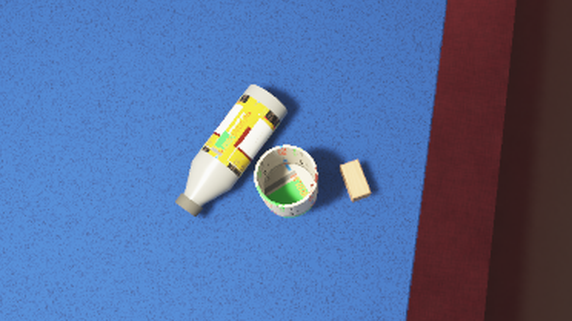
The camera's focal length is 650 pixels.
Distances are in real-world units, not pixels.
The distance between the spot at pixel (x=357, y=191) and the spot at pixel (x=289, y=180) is 0.08 meters.
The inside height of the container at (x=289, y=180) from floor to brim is 0.07 meters.
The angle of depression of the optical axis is 76 deg.
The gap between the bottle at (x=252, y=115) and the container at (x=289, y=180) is 0.02 meters.
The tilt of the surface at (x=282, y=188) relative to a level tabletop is 0 deg.
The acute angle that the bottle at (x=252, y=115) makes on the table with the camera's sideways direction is 54 deg.
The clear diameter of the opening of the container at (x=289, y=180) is 0.06 meters.
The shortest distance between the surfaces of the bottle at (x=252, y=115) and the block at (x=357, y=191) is 0.09 meters.
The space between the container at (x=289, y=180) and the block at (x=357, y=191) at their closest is 0.03 meters.
